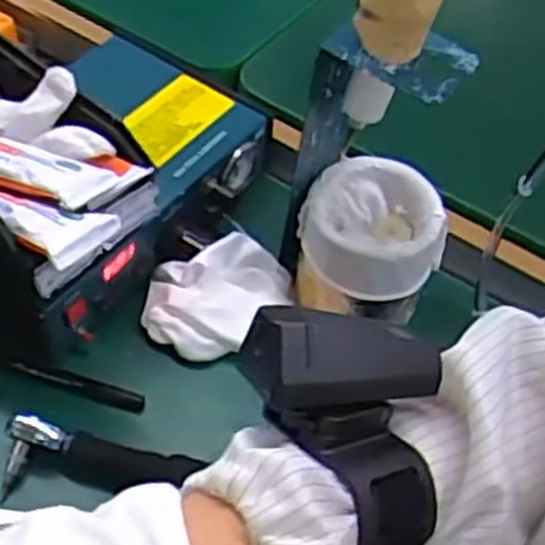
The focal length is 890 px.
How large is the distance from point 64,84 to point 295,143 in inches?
7.56

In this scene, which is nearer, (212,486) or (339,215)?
(212,486)

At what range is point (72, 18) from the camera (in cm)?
72.6

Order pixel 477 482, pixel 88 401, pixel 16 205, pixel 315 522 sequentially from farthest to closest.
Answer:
pixel 88 401, pixel 16 205, pixel 477 482, pixel 315 522

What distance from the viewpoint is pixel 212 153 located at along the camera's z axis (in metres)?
0.610

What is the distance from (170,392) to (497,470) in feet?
0.972

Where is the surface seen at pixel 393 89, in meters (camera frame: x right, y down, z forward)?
(0.063, -0.094, 0.458)

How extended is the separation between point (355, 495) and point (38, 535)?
10.8 centimetres

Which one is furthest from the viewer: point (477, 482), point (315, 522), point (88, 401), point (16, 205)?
point (88, 401)

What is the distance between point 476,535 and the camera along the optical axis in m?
0.307

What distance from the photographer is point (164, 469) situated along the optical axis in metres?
0.522

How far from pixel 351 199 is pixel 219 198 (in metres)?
0.103

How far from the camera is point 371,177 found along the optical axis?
1.860 ft

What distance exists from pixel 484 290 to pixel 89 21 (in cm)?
38.1

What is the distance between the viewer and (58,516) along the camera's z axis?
0.995 ft

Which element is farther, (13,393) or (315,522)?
(13,393)

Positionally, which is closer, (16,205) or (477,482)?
(477,482)

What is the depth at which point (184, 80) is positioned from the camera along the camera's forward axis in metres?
0.643

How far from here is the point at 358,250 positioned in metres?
0.528

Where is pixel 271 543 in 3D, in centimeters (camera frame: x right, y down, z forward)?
(0.0, 8.4, 27.2)

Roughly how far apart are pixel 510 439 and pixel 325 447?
0.250 feet

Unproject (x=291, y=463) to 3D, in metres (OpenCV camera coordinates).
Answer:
(0.006, 0.061, 0.281)

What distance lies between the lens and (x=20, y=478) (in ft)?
1.721
